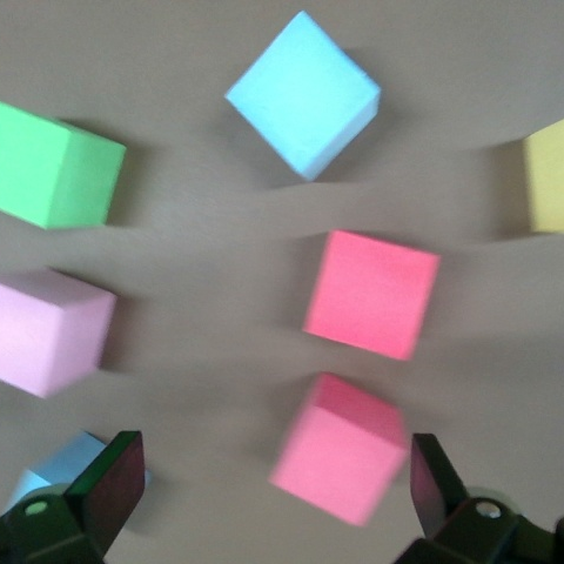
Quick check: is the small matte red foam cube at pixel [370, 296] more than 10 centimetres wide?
no

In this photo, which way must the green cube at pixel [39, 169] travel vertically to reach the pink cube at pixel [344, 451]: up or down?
down

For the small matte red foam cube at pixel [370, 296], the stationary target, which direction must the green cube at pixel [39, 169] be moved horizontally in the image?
right

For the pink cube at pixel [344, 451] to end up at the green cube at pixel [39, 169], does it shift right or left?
left

